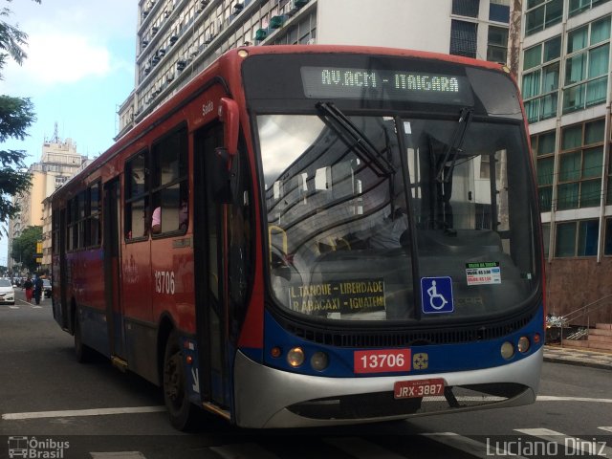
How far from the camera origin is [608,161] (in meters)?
25.3

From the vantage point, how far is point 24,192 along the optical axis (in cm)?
3478

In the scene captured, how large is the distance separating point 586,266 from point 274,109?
2221 centimetres

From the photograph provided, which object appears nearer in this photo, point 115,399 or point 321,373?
point 321,373

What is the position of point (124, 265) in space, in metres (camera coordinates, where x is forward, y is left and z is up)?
(9.46, 2.15, -0.43)

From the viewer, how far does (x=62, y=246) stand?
14.8 metres

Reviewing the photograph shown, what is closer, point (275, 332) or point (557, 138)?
point (275, 332)

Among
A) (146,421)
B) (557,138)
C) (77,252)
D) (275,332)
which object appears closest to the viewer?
(275,332)

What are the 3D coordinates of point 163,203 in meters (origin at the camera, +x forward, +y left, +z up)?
(7.88, 1.40, 0.26)

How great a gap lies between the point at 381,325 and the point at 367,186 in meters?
1.01

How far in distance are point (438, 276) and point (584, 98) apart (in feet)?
74.7

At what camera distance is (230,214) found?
19.8 ft

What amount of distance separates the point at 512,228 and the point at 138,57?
7527 centimetres

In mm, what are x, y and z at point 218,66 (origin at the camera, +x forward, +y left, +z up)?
(6305, 692, 1289)

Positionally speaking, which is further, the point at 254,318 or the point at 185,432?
the point at 185,432

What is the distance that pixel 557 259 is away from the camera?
89.8 ft

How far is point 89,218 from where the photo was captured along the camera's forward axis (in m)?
11.9

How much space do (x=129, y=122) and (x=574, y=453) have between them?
76006mm

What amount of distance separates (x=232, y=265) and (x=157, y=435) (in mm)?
2281

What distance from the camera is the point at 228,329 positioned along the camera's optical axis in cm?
597

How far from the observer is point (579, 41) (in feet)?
88.7

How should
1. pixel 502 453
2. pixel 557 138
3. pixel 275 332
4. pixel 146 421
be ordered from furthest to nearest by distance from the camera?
pixel 557 138, pixel 146 421, pixel 502 453, pixel 275 332

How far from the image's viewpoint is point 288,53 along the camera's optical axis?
6.12 m
